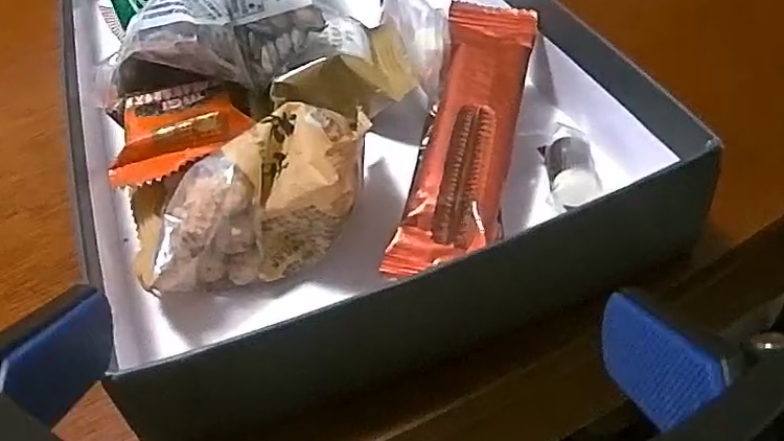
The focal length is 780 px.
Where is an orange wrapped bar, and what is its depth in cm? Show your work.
Location: (467, 143)
Opposite edges: (427, 134), (512, 157)
Size in pixels = √((512 - 427)² + (157 - 134)²) = 88 px
Real size ≈ 2.8 cm
Distance = focal length × real size / size in pixels = 780 × 2.8 / 88 = 24.8 cm
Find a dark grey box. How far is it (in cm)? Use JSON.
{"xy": [406, 320], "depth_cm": 19.3}
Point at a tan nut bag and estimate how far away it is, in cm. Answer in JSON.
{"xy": [263, 206], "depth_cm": 23.0}
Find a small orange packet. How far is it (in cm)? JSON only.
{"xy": [175, 133], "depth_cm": 25.6}
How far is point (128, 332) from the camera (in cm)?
22.4
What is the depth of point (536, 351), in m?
0.209
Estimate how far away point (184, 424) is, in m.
0.188
